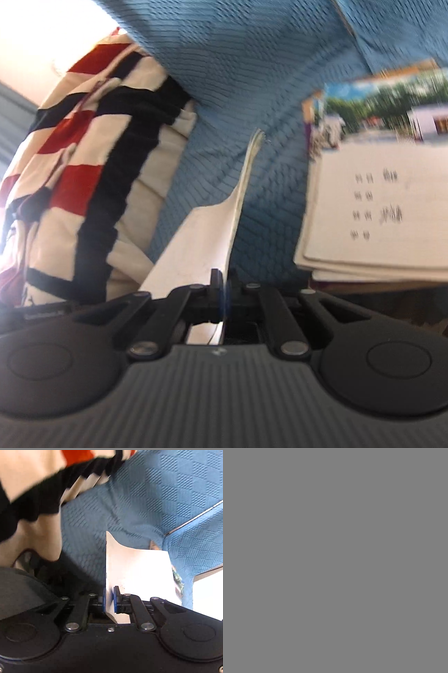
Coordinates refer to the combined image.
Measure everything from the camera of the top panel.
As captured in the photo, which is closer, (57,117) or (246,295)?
(246,295)

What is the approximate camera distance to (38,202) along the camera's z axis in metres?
0.373

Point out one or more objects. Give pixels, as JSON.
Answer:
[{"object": "thin white booklet", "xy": [202, 238]}]

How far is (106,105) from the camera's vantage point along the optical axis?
0.441 metres

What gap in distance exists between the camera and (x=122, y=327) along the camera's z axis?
0.215 ft

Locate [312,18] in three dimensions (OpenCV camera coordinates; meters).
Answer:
(0.139, -0.316, 0.282)

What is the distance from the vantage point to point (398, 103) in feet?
0.583

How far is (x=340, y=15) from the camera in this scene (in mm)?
250

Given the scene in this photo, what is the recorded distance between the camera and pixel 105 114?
0.436 m

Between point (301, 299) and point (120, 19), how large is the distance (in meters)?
0.541

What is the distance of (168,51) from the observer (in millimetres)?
402

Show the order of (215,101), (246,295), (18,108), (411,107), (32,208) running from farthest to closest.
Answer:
(18,108)
(215,101)
(32,208)
(411,107)
(246,295)

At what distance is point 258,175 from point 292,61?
0.731 ft

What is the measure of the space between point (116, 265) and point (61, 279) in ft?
0.302

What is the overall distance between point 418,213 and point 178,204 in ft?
1.156

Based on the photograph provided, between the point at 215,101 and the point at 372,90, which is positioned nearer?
the point at 372,90

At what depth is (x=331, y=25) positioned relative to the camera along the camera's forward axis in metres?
0.280

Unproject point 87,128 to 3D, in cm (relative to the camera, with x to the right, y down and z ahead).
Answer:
(-27.5, -18.8, 43.4)
